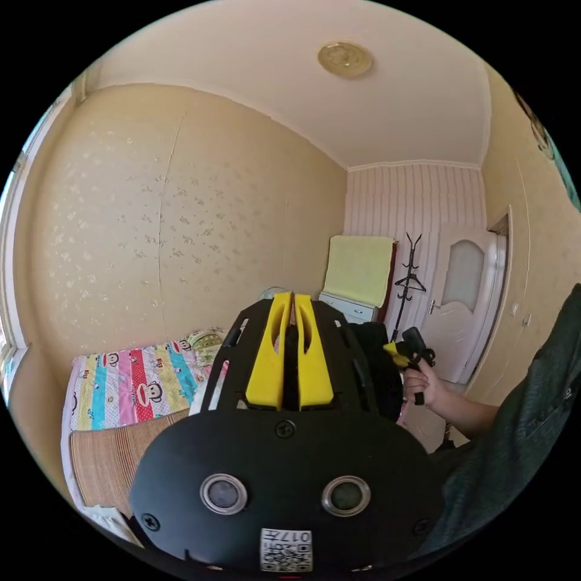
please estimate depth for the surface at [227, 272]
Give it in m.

1.64 metres.

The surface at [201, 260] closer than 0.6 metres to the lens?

No.

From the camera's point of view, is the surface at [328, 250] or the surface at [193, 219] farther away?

The surface at [328, 250].

